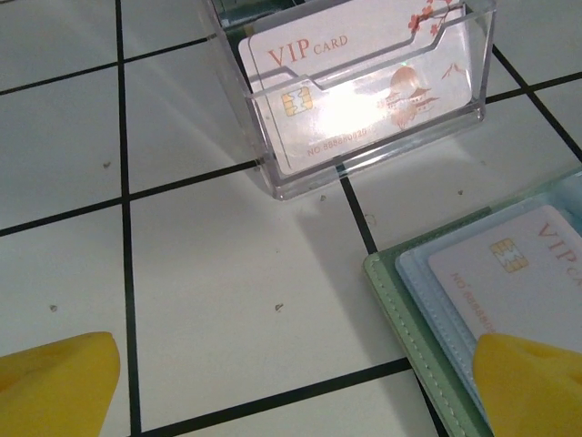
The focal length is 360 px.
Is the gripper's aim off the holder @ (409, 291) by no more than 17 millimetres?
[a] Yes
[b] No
[b]
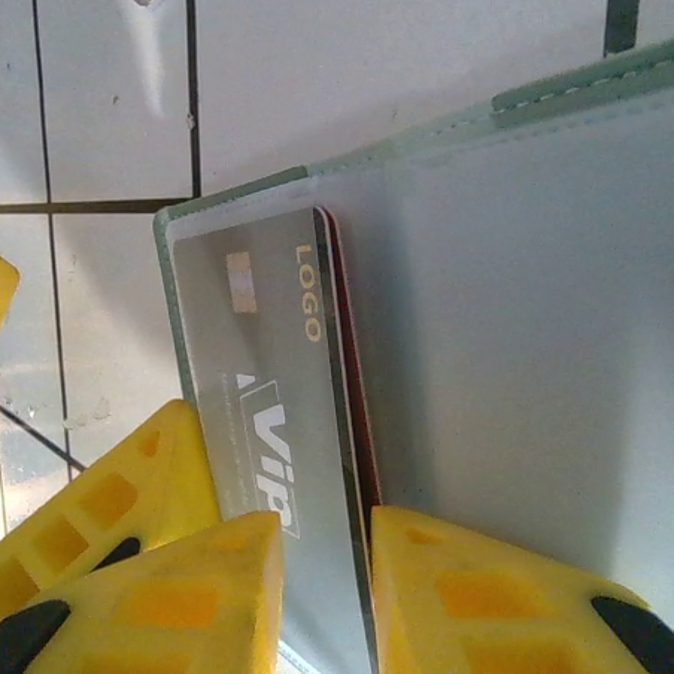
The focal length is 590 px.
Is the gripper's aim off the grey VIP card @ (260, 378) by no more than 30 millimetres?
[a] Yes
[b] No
[a]
